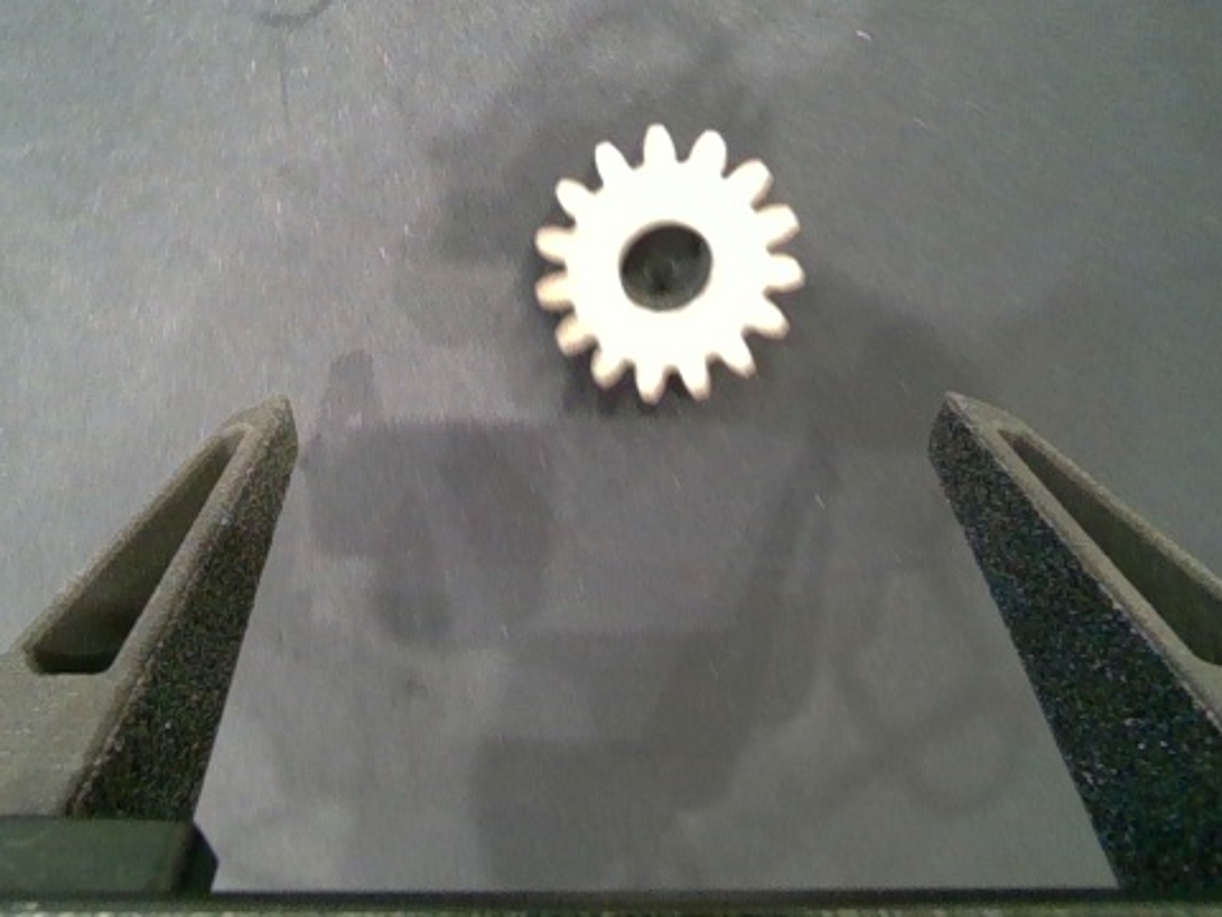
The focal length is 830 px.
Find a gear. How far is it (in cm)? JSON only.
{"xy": [665, 281], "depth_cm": 15.1}
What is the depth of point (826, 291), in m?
0.15
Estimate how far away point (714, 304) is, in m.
0.13
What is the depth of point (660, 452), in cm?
16.9
